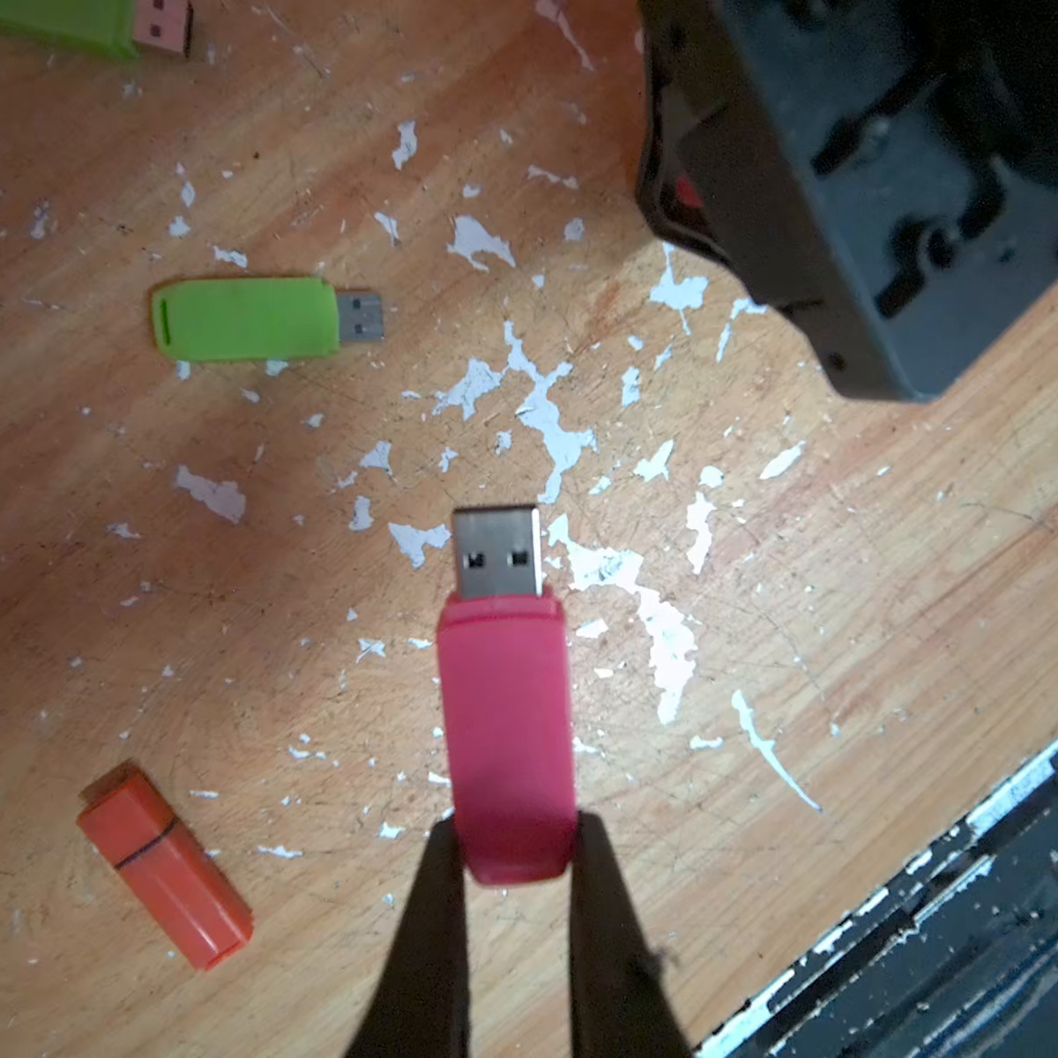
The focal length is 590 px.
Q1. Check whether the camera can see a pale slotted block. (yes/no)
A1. no

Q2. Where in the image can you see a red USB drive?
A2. (507, 733)

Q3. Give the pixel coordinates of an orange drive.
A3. (166, 866)

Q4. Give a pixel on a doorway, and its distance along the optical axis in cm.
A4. not in frame

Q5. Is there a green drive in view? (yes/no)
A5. yes

